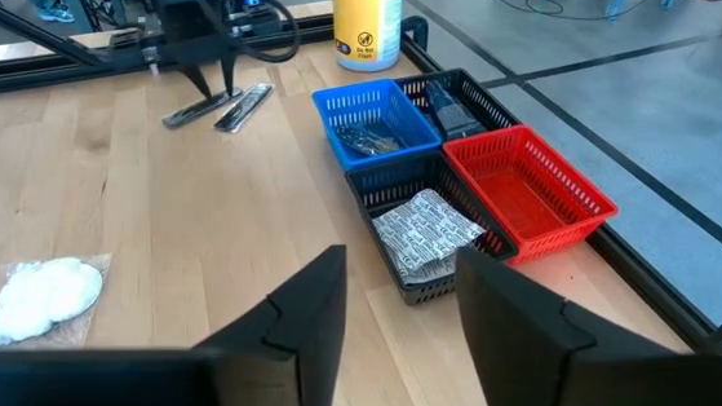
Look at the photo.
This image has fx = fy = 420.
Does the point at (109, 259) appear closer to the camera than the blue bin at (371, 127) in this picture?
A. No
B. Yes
B
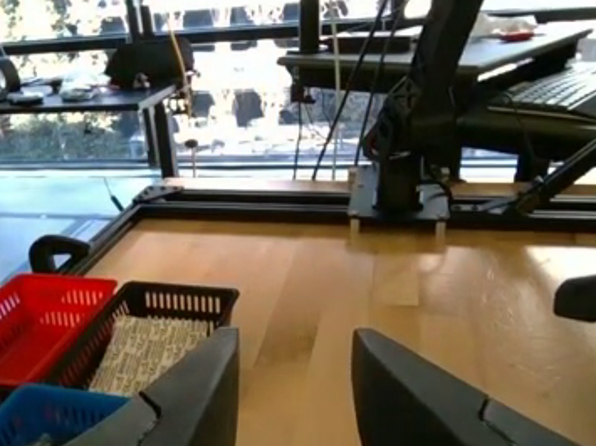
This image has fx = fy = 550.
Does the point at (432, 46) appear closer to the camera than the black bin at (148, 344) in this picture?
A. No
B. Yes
A
